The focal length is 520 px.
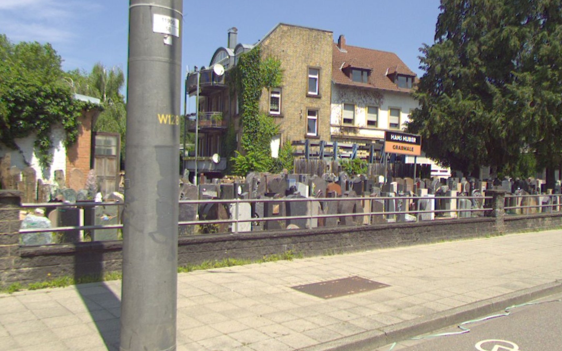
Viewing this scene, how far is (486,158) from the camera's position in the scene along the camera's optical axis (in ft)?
96.2

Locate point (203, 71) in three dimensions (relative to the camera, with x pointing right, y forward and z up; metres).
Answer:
(-6.17, 41.02, 7.93)

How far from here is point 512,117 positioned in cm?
2409

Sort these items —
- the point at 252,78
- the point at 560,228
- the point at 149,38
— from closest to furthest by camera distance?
the point at 149,38
the point at 560,228
the point at 252,78

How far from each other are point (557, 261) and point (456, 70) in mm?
20579

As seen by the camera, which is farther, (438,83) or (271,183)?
(438,83)

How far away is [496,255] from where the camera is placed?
9238mm

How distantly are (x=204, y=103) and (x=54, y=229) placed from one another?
4266cm

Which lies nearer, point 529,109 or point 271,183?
point 271,183

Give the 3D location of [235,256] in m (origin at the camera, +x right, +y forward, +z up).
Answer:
(-0.65, 7.38, -1.12)

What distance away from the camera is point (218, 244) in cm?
717

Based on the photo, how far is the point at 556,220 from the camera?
14.2 meters

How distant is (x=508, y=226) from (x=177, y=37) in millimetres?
11027

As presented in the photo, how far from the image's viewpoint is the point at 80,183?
17289mm

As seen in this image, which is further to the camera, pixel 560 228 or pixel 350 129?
pixel 350 129

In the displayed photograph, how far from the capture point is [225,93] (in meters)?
42.3

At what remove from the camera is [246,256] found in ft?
24.6

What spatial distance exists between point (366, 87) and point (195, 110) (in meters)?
13.8

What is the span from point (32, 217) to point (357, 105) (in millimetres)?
35937

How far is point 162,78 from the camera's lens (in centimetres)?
353

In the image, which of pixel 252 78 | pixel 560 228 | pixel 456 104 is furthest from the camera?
pixel 252 78

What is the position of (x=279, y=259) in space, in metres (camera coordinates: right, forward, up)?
(-0.02, 7.85, -1.22)

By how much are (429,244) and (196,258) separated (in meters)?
5.05
